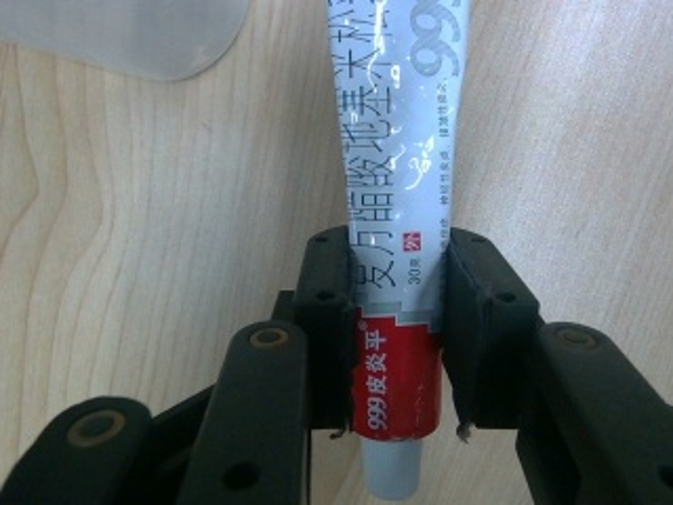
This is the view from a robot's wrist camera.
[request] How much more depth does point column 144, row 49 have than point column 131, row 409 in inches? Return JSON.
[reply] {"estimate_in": 3.3}
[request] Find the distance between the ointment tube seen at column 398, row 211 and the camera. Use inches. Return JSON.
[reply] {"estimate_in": 3.5}
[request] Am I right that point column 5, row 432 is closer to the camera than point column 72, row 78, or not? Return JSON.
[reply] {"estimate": false}
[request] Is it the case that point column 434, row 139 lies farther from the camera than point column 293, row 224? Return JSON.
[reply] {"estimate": false}
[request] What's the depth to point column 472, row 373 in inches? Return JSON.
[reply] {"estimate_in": 3.1}
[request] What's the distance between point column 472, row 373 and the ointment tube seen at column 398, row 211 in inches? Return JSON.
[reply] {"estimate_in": 1.3}
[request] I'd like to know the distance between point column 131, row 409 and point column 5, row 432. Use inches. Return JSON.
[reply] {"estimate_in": 6.8}
